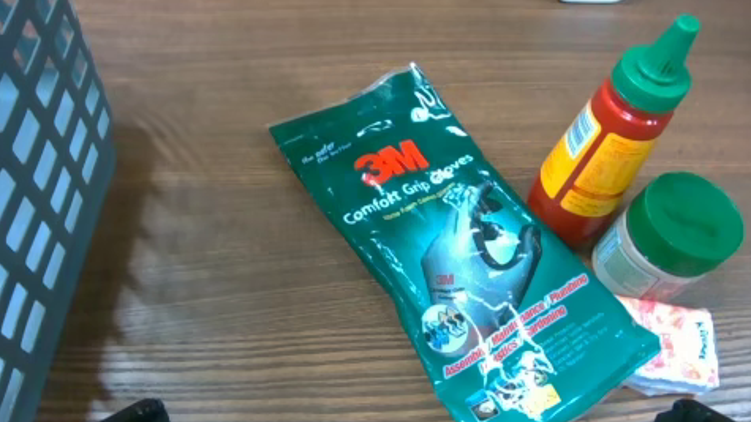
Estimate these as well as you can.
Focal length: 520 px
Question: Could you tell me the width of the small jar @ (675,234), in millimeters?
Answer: About 60 mm across.

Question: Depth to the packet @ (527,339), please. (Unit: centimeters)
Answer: I'd say 32.2 cm.

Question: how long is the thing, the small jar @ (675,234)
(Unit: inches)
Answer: 3.7 in.

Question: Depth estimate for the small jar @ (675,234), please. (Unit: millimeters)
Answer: Maybe 308 mm.

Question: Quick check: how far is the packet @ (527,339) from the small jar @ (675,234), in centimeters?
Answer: approx 11.0 cm

